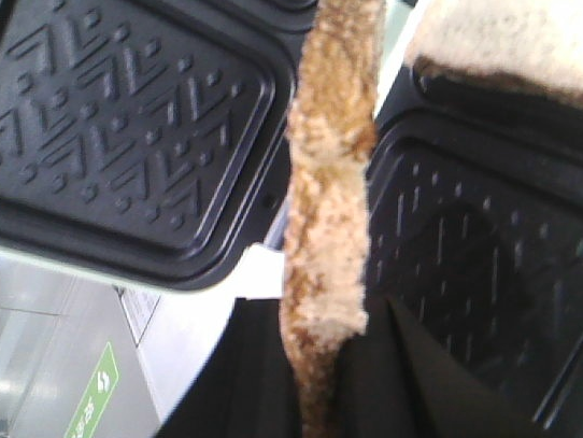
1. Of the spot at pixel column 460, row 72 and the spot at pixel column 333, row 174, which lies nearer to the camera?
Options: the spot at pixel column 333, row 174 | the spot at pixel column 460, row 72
the spot at pixel column 333, row 174
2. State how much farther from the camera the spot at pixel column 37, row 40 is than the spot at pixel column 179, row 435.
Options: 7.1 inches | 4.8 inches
4.8 inches
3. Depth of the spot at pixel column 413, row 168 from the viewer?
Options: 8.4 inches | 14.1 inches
8.4 inches
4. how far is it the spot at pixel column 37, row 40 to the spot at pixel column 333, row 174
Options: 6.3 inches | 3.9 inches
6.3 inches
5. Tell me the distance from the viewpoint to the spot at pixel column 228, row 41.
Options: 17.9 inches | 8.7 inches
8.7 inches
